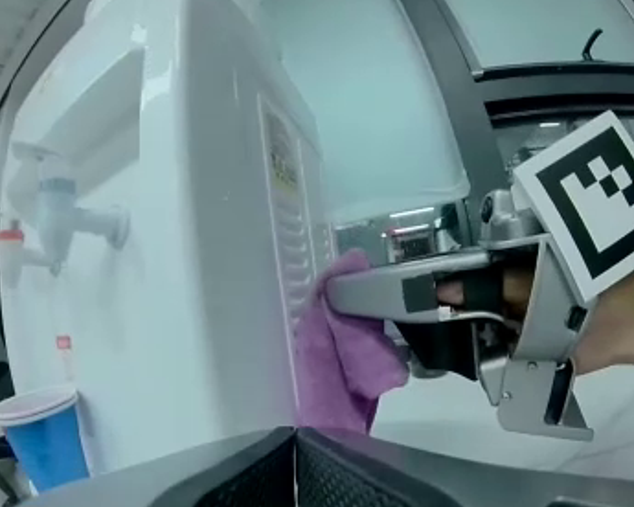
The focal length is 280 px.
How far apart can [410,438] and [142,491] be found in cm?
44.1

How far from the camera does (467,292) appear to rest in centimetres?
13.5

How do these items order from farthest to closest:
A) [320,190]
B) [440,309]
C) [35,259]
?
[320,190] > [35,259] > [440,309]

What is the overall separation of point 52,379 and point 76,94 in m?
0.25

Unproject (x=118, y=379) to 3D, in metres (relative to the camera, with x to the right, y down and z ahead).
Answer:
(-0.137, 0.084, 0.150)

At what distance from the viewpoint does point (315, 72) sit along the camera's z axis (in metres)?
0.86

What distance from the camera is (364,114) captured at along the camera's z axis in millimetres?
798

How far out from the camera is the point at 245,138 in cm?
16.7

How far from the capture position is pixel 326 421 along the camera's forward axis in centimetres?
15.8

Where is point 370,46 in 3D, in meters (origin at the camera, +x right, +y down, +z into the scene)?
(0.178, -0.665, 0.805)

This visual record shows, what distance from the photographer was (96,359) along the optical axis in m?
0.16

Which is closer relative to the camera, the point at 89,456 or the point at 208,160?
the point at 208,160

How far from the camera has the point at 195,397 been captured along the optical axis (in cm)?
9.5

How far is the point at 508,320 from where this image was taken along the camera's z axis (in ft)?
0.42

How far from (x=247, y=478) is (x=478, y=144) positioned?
77.0 centimetres

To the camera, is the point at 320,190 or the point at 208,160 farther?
the point at 320,190

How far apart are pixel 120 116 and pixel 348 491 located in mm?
244

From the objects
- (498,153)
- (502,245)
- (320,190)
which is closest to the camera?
(502,245)

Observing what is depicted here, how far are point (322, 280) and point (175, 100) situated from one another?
13.7cm

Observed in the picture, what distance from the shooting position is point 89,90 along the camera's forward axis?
0.14 meters

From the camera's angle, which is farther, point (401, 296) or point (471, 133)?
point (471, 133)

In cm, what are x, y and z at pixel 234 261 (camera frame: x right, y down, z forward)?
(-4.0, 0.4, 13.2)

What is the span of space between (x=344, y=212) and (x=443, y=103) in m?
0.42
